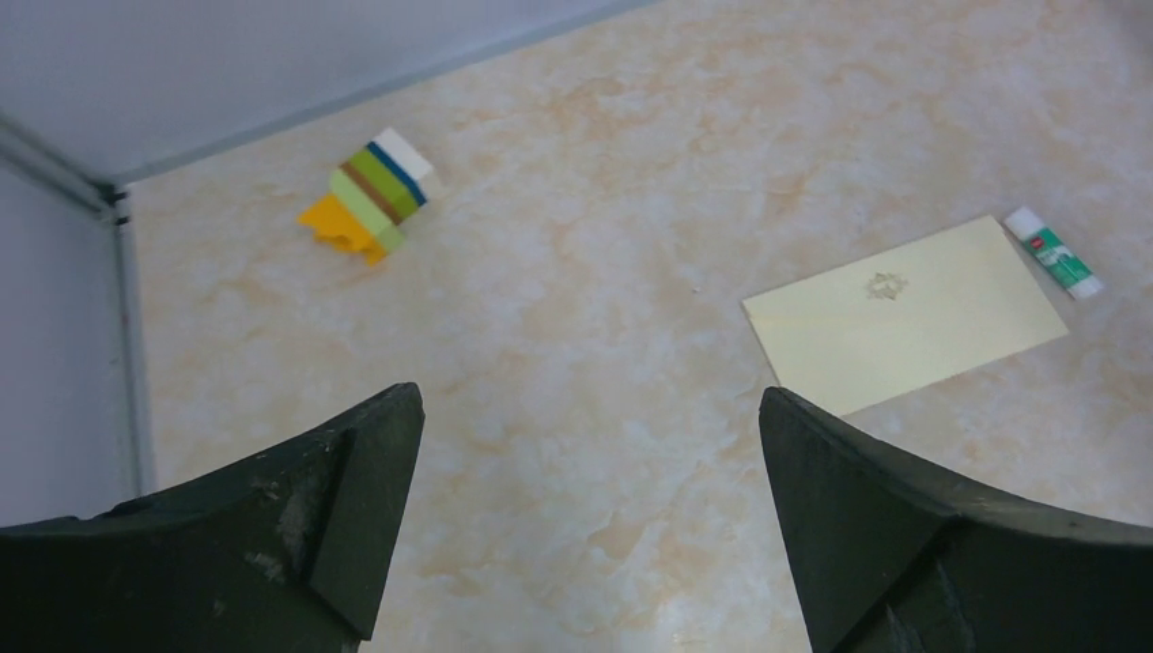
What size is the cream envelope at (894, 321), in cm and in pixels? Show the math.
Actual size ~ 22.1 cm
Opposite edges: (771, 365), (1030, 273)
Size in pixels = sqrt((1030 - 771)**2 + (365 - 273)**2) = 275 px
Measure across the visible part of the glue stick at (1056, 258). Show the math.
Actual size ~ 8.1 cm
Opposite edges: (1014, 214), (1091, 294)
Size in pixels = sqrt((1091 - 1014)**2 + (294 - 214)**2) = 111 px
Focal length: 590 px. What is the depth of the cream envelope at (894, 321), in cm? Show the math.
Distance = focal length * actual size / size in pixels = 590 * 22.1 / 275 = 47.4 cm
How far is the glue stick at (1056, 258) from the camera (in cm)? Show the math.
Distance = focal length * actual size / size in pixels = 590 * 8.1 / 111 = 43.1 cm
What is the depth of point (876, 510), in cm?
8.8
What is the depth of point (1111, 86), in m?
0.514
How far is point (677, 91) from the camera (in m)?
0.549
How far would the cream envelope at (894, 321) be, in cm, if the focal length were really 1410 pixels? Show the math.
Distance = focal length * actual size / size in pixels = 1410 * 22.1 / 275 = 113.3 cm
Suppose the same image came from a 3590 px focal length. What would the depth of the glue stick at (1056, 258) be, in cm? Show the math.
Distance = focal length * actual size / size in pixels = 3590 * 8.1 / 111 = 262.0 cm
